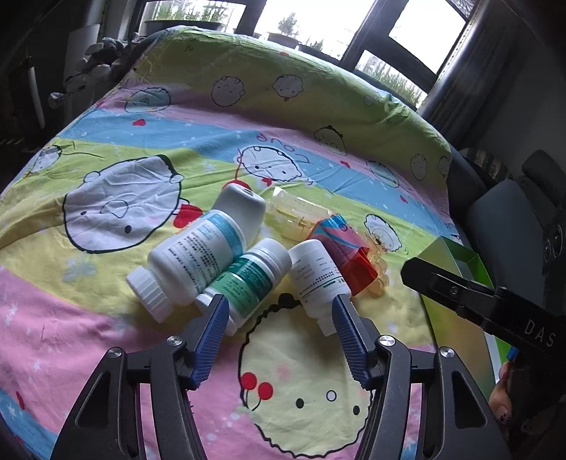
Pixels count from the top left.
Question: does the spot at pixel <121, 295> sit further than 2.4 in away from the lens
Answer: yes

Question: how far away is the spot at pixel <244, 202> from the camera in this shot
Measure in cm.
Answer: 19.1 cm

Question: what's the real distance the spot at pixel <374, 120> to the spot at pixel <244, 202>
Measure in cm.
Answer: 51.9 cm

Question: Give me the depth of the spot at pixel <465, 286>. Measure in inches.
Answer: 3.3 in

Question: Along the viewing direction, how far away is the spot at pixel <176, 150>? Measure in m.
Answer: 0.263 m

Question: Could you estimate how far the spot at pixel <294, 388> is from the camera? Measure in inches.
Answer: 5.7 in

